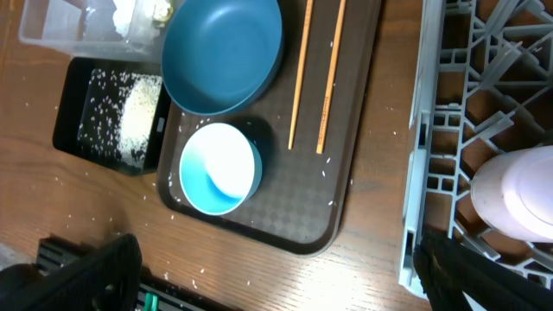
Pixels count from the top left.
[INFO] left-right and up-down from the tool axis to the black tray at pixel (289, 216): 0.7 in right, 6.1 in down
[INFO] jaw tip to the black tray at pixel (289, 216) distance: 10.8 in
